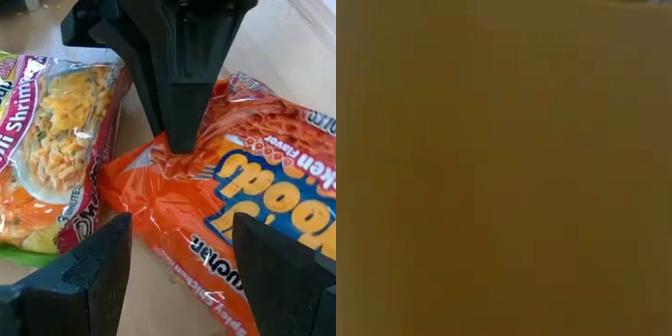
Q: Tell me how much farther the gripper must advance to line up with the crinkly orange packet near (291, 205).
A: Measured along the approach axis, the fingertips are short of the crinkly orange packet near (291, 205) by 2.5 cm.
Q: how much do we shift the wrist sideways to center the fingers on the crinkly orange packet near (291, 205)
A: For the fingers to line up with the crinkly orange packet near (291, 205), the hand should shift 5.2 cm to the right.
